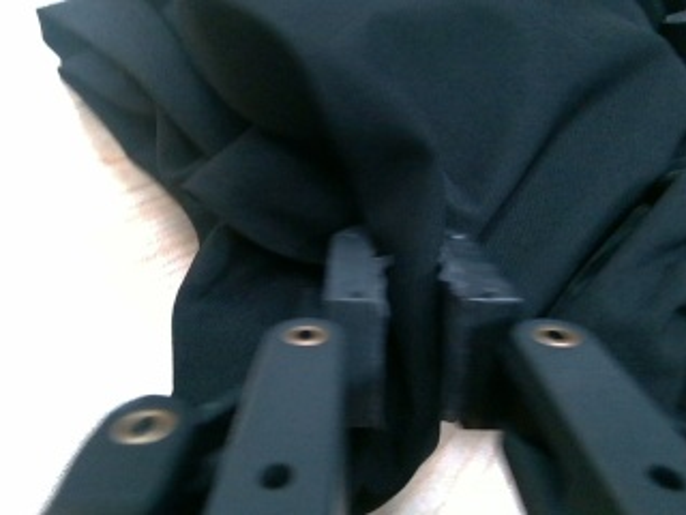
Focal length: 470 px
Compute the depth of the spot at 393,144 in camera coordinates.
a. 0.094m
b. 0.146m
a. 0.094m
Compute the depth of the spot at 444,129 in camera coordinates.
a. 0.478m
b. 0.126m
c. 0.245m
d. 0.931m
b. 0.126m
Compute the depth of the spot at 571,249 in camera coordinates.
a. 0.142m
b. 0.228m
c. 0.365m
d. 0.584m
a. 0.142m
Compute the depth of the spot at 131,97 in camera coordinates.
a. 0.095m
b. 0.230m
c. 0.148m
c. 0.148m
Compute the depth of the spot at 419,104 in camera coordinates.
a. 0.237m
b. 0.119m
b. 0.119m
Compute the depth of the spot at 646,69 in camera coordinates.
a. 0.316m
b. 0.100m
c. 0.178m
c. 0.178m
